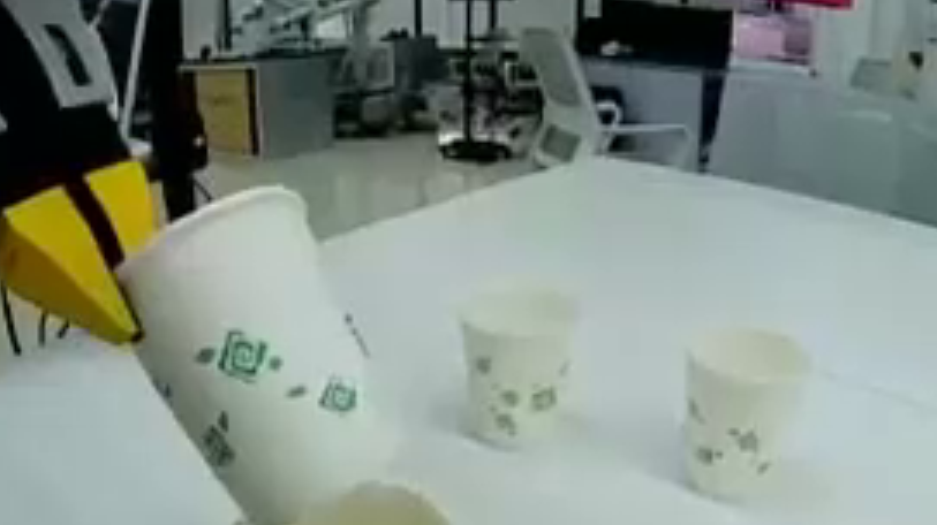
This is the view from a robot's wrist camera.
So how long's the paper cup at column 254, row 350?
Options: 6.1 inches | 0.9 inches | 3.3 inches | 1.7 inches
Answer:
3.3 inches
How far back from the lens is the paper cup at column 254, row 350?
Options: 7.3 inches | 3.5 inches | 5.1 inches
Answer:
7.3 inches
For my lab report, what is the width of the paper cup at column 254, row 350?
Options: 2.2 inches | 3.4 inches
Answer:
2.2 inches
